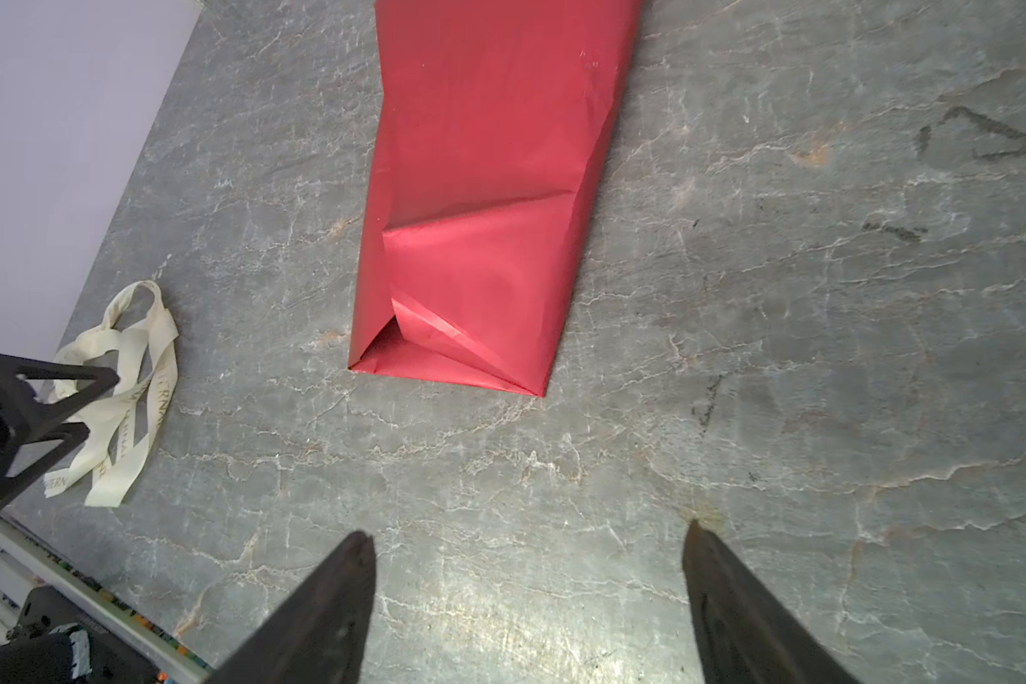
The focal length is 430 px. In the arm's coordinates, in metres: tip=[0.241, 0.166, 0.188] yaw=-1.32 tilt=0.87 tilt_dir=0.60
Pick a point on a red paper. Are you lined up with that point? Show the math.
Red paper: at (507, 22)
Going straight down, the gripper lands at: (640, 500)
Error right in the picture ~ -0.061 m
Error up in the picture ~ 0.312 m
Picture right, in the arm's axes = (cos(yaw), sin(yaw)) = (cos(-1.32), sin(-1.32)) = (0.248, -0.969)
Picture up, in the arm's axes = (-sin(yaw), cos(yaw)) = (0.969, 0.248)
Move = error right * picture right + error up * picture up = -0.061 * (0.248, -0.969) + 0.312 * (0.969, 0.248) = (0.287, 0.136) m
New position = tip + move = (0.241, 0.166) + (0.287, 0.136) = (0.528, 0.302) m
Length of the move = sqrt(0.287**2 + 0.136**2) = 0.318 m
Lined up (within 0.02 m)? 0.318 >= 0.02, so no
